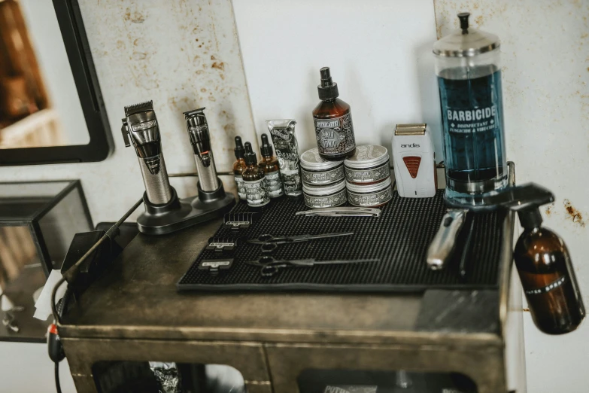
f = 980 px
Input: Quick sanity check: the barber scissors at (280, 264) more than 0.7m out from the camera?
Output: Yes
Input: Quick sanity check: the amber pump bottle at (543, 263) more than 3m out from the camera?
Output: No
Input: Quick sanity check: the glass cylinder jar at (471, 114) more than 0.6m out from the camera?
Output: Yes
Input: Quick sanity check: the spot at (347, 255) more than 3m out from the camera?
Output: No
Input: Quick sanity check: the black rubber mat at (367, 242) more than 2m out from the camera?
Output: No
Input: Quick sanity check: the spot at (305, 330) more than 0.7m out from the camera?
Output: Yes
